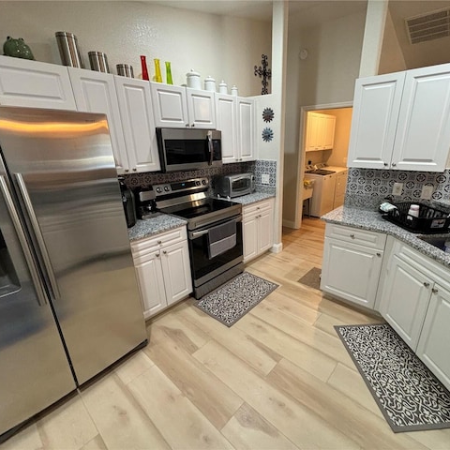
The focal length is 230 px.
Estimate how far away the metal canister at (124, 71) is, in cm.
200.8
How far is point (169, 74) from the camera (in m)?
2.279
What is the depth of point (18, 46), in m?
1.510
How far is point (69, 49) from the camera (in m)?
1.718
